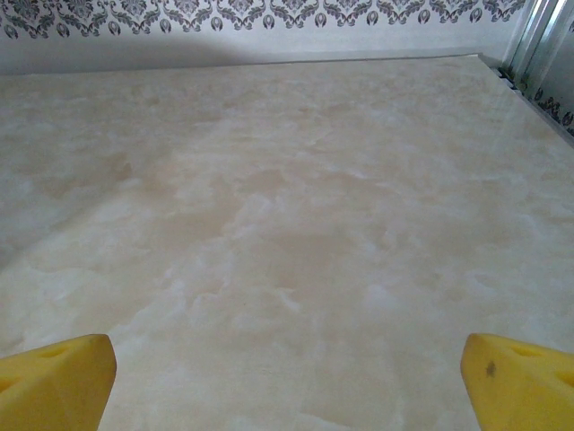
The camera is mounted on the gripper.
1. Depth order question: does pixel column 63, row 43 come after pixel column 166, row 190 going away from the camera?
yes
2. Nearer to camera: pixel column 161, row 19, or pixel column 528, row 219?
pixel column 528, row 219
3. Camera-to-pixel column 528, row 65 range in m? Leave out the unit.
0.419
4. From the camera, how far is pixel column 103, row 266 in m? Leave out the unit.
0.215
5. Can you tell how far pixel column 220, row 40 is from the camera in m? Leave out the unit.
0.415
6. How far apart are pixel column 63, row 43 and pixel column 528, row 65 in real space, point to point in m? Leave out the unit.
0.554
